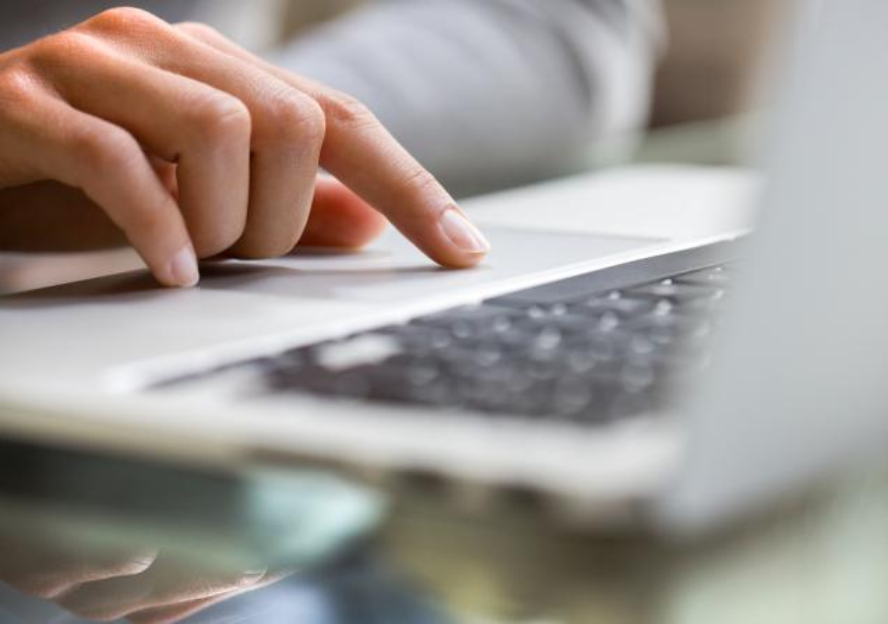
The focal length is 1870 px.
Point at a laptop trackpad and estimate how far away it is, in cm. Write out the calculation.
Position in the image: (411, 265)
Endpoints: (201, 286), (658, 240)
Span in pixels = √((658 − 201)² + (286 − 240)²) = 459 px
Actual span ≈ 10.0 cm
Distance = focal length × actual span ÷ span in pixels = 1870 × 10.0 ÷ 459 = 40.7 cm
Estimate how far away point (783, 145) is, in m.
0.27
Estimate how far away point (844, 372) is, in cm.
27.4
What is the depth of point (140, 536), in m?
0.29
